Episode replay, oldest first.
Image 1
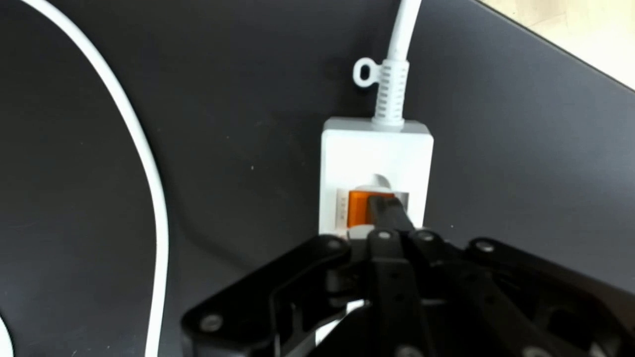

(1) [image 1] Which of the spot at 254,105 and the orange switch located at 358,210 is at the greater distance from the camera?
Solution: The spot at 254,105.
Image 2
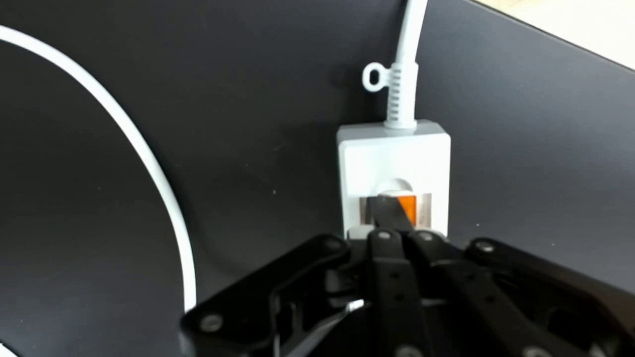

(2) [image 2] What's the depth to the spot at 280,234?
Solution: About 22.2 centimetres.
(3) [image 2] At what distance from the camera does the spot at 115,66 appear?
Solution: About 19.2 centimetres.
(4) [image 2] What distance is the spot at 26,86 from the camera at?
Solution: About 19.6 centimetres.
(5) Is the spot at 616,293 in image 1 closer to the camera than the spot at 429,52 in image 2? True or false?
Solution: True.
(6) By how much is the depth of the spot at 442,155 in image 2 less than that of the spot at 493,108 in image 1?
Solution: 2.6 centimetres.
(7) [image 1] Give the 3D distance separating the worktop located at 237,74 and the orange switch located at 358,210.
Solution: About 9.7 centimetres.
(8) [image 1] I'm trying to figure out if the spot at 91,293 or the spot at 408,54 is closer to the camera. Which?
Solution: The spot at 408,54.
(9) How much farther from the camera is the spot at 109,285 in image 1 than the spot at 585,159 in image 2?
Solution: 4.9 centimetres.
